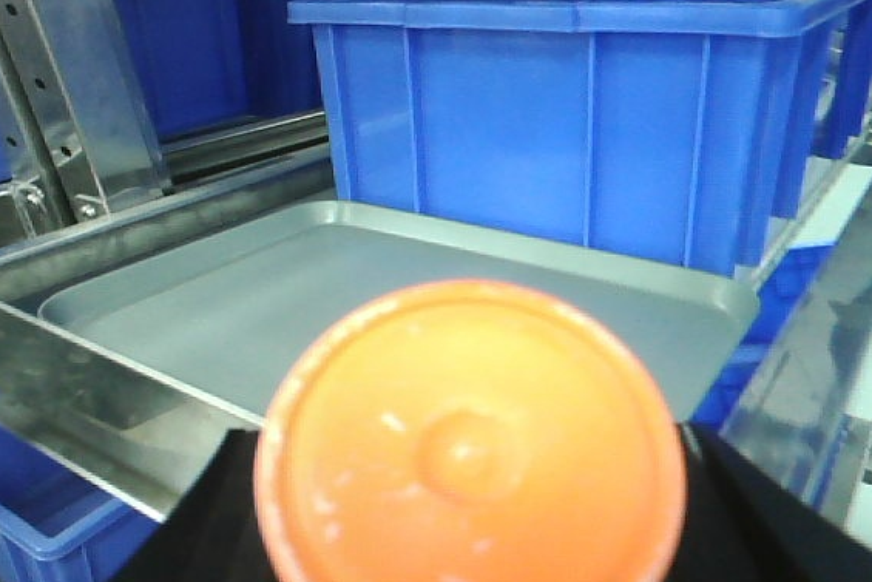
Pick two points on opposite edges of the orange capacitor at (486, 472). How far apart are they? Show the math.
Physical span ≈ 5.1 cm
Endpoints: (253, 472), (686, 472)
Span in the image = 686 − 253 = 433 px
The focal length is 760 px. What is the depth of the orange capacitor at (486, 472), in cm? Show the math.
Distance from the camera = focal length × physical span / span in the image = 760 × 5.1 / 433 = 9.0 cm
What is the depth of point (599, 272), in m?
0.49
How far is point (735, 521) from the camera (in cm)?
9.2
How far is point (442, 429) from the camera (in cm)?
9.2
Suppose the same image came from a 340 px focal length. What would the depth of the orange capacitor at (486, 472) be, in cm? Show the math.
Distance from the camera = focal length × physical span / span in the image = 340 × 5.1 / 433 = 4.0 cm
